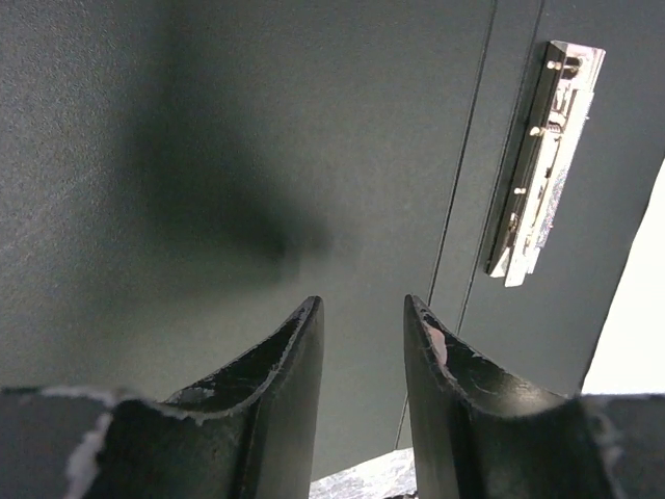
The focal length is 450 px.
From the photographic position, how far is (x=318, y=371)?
0.429 feet

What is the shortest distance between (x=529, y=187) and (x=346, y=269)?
81 millimetres

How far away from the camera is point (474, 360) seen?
0.296 feet

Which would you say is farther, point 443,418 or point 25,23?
point 25,23

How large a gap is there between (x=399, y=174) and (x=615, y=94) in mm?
105

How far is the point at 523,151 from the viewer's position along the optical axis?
0.586ft

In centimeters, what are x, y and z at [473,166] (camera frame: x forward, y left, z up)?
(17.3, -5.6, 3.3)

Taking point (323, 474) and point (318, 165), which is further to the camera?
point (323, 474)

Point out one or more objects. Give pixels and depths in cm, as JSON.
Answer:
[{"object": "clip", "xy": [543, 161], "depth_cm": 17.4}]

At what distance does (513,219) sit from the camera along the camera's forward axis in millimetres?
188

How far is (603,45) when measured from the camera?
0.169 meters

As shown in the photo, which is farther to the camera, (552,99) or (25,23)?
(552,99)

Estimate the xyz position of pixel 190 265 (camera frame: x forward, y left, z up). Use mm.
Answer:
(151, 46, -5)

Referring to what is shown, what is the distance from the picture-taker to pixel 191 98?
0.130m

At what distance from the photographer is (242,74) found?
0.131 meters

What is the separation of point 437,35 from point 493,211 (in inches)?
2.99

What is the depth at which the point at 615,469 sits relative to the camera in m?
0.028

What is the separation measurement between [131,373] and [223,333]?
0.034 metres
